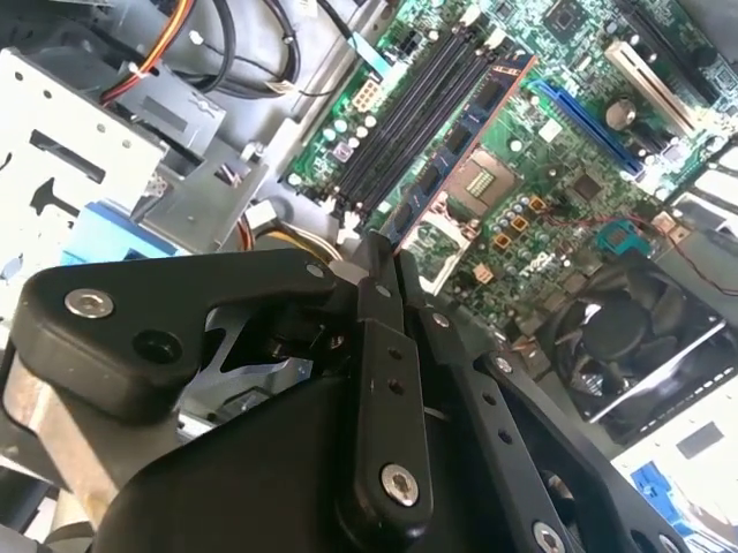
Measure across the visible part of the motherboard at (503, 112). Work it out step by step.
Real size: about 23.7 cm
Opposite edges: (387, 30), (653, 218)
Size in the image = sqrt((653 - 387)^2 + (218 - 30)^2) = 326 px
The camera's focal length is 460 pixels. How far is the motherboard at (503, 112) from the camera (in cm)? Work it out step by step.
Distance = focal length * real size / size in the image = 460 * 23.7 / 326 = 33.4 cm
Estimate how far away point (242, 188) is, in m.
0.284
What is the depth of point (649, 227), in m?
0.335
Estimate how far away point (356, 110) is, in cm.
30.7
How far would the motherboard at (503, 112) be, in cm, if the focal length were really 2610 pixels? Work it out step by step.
Distance = focal length * real size / size in the image = 2610 * 23.7 / 326 = 189.7 cm
